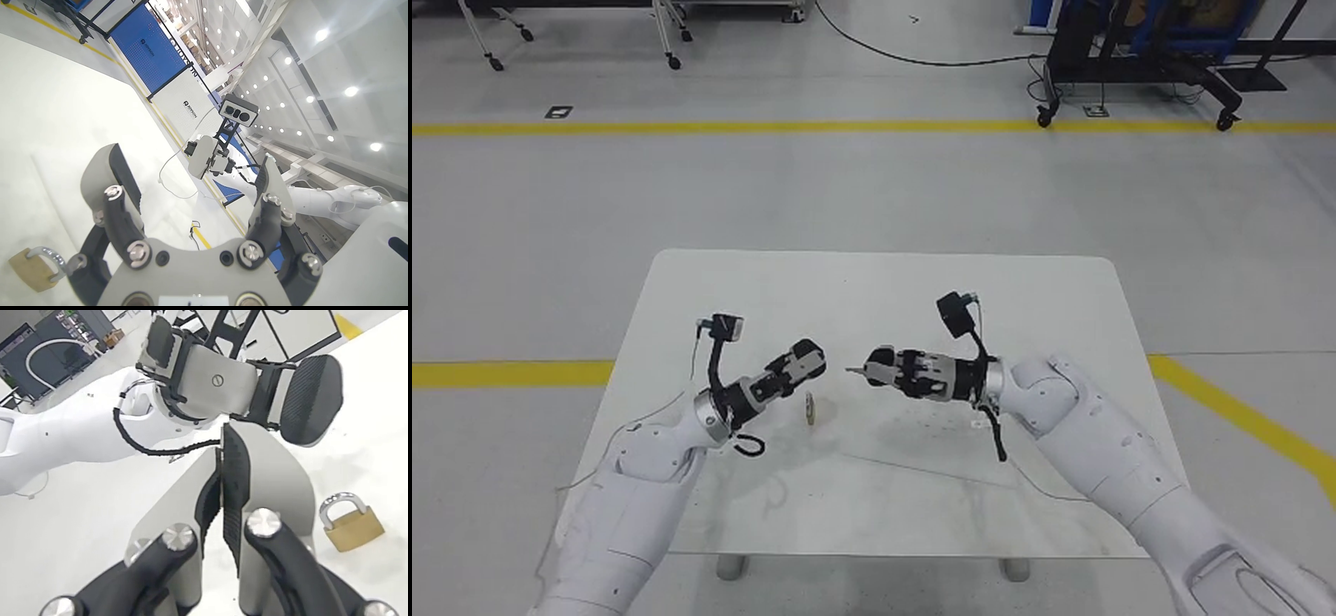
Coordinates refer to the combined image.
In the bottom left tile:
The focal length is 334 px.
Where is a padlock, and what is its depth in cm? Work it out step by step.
Position in the image: (350, 524)
Edge pixels: (325, 533), (369, 507)
Span in the image = √((369 - 325)² + (533 - 507)²) = 51 px
Physical span ≈ 4.3 cm
Depth = focal length · physical span / span in the image = 334 · 4.3 / 51 = 28.2 cm
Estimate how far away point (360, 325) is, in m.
2.116
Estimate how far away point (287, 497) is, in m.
0.091
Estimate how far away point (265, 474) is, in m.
0.095
